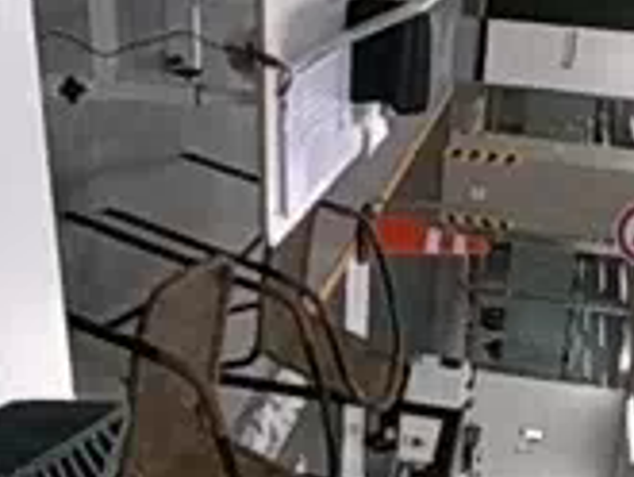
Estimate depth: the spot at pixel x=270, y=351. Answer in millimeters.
roughly 2301 millimeters
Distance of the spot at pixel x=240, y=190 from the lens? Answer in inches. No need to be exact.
roughly 124 inches
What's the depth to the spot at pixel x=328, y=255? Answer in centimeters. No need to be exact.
roughly 467 centimeters
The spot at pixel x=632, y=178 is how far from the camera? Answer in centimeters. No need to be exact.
roughly 803 centimeters
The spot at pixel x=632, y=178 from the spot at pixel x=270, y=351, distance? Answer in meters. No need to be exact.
roughly 6.66 meters
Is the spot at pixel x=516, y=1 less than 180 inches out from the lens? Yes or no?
no
